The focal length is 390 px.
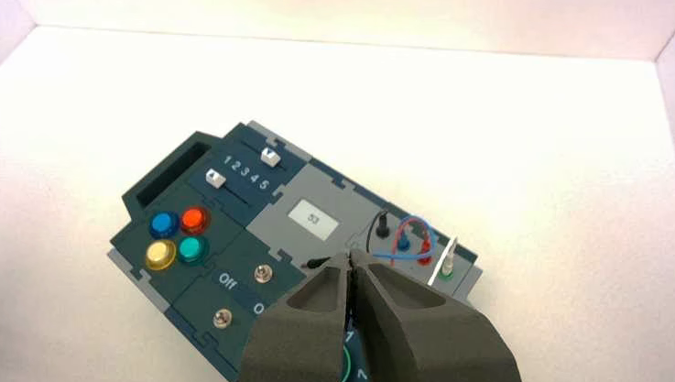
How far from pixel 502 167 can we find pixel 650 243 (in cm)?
17.5

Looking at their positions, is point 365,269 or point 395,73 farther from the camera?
point 395,73

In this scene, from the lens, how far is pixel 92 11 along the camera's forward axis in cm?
72.9

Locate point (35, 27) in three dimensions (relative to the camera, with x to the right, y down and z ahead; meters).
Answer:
(-0.632, -0.342, 0.792)

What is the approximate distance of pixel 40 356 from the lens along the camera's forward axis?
0.433 meters

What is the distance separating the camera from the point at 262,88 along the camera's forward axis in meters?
0.625

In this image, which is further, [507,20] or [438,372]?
[507,20]

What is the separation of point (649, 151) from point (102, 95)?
0.823 metres

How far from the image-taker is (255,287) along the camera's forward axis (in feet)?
1.194

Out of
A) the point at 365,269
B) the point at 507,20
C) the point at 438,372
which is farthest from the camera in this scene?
the point at 507,20

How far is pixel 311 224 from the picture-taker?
1.287 ft

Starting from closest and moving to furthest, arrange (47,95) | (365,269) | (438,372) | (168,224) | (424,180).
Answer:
(438,372), (365,269), (168,224), (424,180), (47,95)

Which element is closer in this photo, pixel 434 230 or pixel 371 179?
pixel 434 230

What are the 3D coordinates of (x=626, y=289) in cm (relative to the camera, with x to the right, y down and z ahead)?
(30.3, 10.3, 41.4)

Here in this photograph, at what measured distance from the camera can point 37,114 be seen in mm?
649

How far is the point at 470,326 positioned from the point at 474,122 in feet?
1.676

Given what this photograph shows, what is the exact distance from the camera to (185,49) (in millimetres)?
699

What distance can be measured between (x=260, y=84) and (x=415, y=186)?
30.7cm

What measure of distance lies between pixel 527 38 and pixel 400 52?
18.6 centimetres

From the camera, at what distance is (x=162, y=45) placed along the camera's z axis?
0.713 m

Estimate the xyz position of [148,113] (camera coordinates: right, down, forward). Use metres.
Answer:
(-0.306, -0.126, 0.621)

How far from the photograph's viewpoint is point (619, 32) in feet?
1.800

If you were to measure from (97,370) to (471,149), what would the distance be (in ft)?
1.710
